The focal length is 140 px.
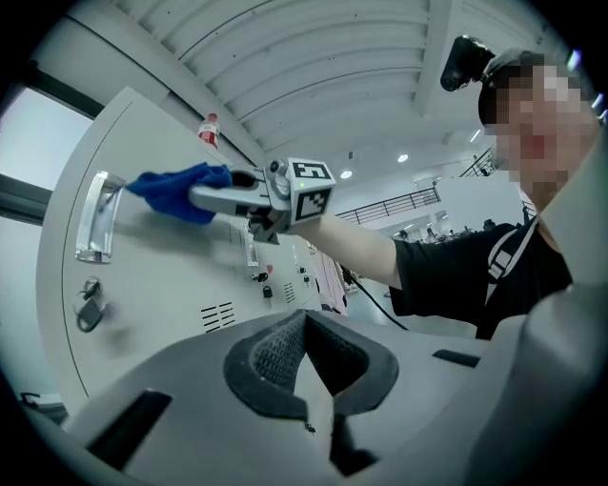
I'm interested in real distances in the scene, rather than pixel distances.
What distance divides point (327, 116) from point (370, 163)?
4629 mm

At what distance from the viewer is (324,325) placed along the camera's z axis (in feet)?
0.273

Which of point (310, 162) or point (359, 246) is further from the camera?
point (359, 246)

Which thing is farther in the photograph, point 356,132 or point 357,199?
point 357,199

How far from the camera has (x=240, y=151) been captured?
121.1cm

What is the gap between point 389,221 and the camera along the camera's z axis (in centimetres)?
585.7

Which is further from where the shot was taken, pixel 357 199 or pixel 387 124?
pixel 357 199

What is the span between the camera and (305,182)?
174mm

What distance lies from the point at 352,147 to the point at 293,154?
0.633 meters

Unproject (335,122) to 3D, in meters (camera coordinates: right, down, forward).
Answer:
(0.323, -1.228, 1.188)

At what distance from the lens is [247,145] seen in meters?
1.197

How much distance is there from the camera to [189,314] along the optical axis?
6.20 inches

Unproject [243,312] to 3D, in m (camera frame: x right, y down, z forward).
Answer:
(-0.121, 0.139, 0.260)

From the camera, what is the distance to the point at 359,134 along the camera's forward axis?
1.208 m

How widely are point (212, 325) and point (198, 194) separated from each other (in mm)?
193

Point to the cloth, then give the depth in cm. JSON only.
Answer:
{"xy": [178, 189], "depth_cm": 12.6}

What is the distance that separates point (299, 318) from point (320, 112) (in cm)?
166.0

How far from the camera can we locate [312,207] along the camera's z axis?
202 millimetres
